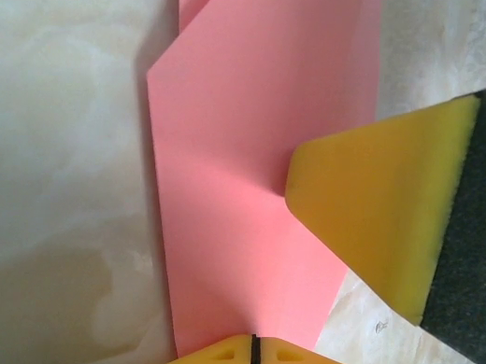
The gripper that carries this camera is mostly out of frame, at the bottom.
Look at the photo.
> In end-effector terms, how much left/right and up/down until the tool tip points at the paper at (242, 180) in cm?
0 centimetres to the left, 4 centimetres up.
> How far in front of the end effector tip, along its axis, is the paper at (242, 180) in cm?
2 centimetres.
